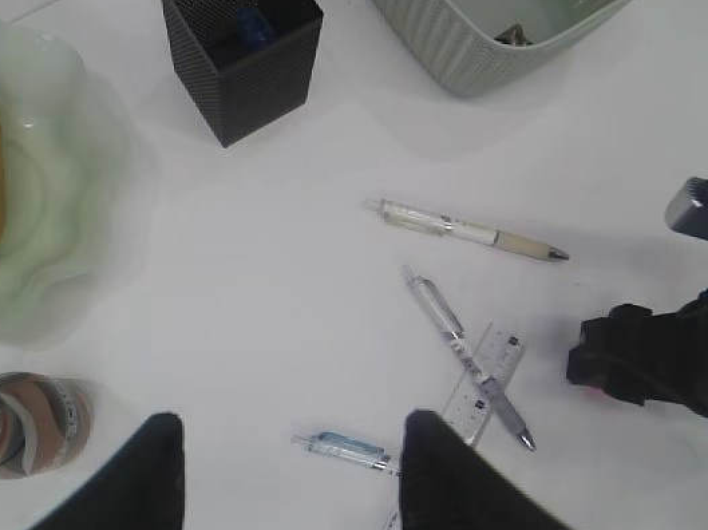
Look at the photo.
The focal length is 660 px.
- Would you disagree or agree that, from the camera's view, the bottle at (19, 424) is not on the gripper's left?
- Disagree.
- In a horizontally flipped, selfie-style version of this photo, is the bottle at (19, 424) on the left or right?
- Right.
